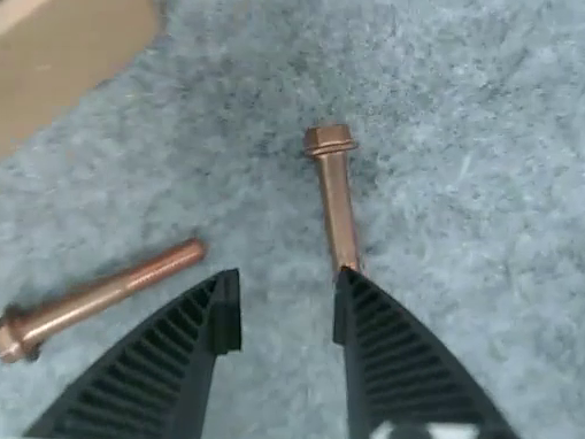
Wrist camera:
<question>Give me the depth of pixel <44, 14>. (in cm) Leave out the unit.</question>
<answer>12.4</answer>
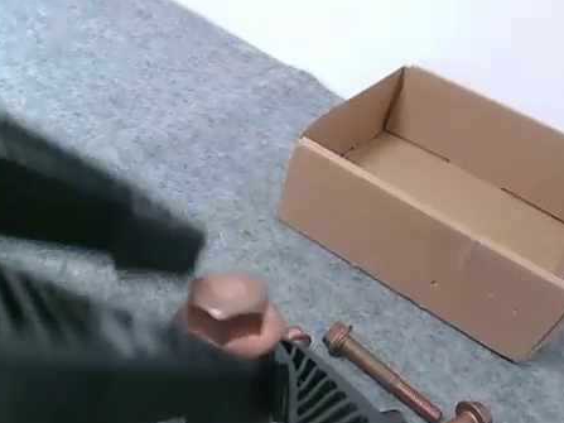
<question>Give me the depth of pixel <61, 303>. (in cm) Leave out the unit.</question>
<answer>8.2</answer>
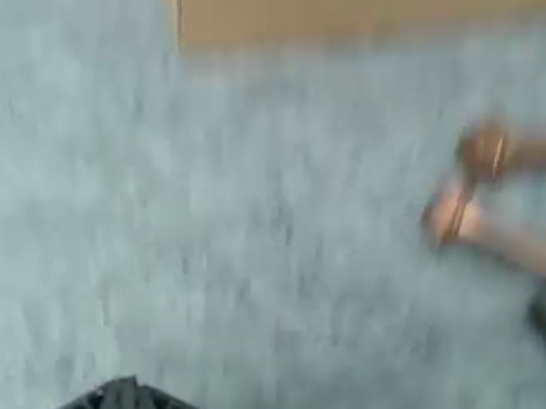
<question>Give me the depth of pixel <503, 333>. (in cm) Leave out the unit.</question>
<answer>22.4</answer>
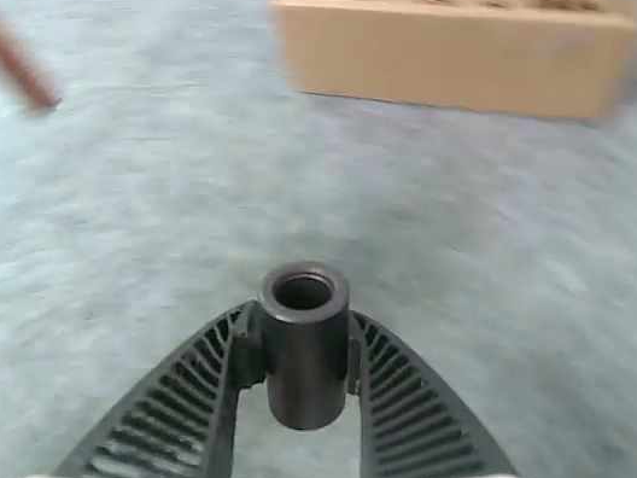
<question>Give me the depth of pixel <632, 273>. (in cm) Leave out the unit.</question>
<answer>25.9</answer>
